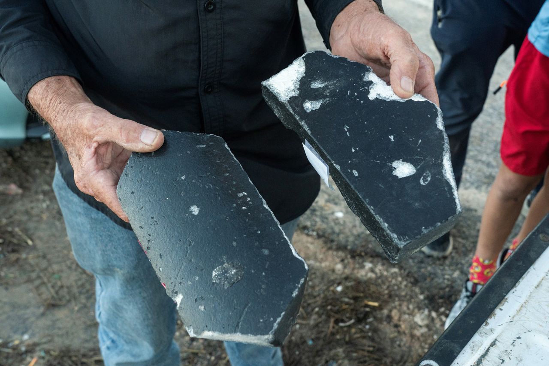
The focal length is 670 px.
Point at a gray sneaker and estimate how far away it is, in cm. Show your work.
Location: (463, 300)
Opposite edges: (444, 328), (475, 283)
Apparent size = √((475 - 444)² + (328 - 283)²) = 55 px
Actual size ≈ 14.0 cm
Distance = focal length · actual size / apparent size = 670 · 14.0 / 55 = 170.5 cm
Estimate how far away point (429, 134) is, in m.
1.078
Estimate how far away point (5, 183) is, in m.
2.144
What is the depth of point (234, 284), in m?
0.986
